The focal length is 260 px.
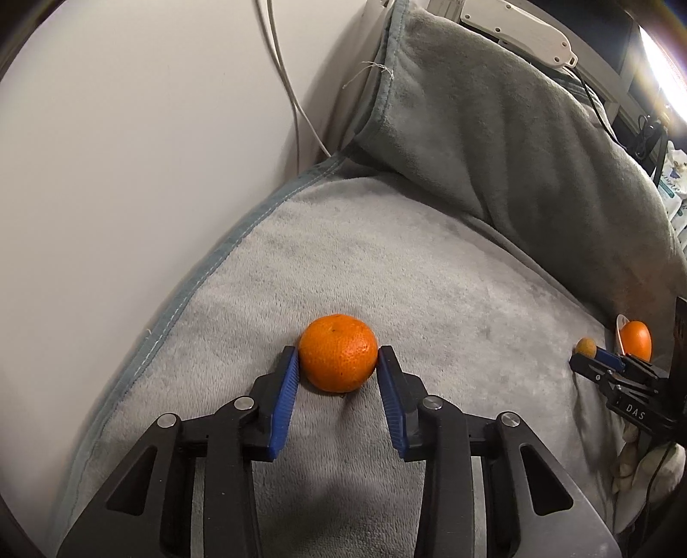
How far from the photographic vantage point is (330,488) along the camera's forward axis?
88 mm

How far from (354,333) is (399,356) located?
0.145ft

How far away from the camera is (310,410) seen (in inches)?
4.34

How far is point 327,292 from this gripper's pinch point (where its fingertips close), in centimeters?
4.0

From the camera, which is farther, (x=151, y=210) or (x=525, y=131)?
(x=525, y=131)

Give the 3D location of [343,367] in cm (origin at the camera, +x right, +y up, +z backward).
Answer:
(0.2, -3.3, -10.4)

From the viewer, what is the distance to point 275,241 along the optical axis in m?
0.17

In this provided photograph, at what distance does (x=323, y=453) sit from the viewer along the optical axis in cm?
9.8

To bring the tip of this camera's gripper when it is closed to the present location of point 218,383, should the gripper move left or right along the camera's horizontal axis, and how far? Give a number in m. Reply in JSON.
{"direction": "left", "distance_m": 0.055}

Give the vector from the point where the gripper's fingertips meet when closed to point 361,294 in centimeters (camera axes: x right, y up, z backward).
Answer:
(1.4, 2.9, -2.9)

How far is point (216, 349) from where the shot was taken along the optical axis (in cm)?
11.6

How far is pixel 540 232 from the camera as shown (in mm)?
228

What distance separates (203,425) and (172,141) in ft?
0.36

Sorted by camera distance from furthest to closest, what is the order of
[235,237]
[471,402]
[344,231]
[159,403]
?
[344,231]
[235,237]
[471,402]
[159,403]

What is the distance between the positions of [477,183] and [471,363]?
185 mm

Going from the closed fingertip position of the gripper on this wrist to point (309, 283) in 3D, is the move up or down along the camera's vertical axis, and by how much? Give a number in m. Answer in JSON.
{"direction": "up", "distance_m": 0.036}

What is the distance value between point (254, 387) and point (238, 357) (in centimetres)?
3.4

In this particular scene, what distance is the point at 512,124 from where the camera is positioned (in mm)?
173

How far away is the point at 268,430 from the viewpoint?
0.07 m

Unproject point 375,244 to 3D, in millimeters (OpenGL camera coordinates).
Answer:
(27, 30, -190)

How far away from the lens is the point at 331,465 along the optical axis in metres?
0.10

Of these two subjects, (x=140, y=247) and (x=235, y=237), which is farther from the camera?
(x=235, y=237)

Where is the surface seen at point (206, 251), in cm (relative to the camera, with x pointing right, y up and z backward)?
(-8.4, 2.2, -15.2)

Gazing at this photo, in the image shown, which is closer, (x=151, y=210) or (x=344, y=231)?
(x=151, y=210)

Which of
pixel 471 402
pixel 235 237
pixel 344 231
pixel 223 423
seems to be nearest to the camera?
pixel 223 423

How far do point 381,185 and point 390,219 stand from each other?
4.7cm

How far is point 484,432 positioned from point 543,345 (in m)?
0.17
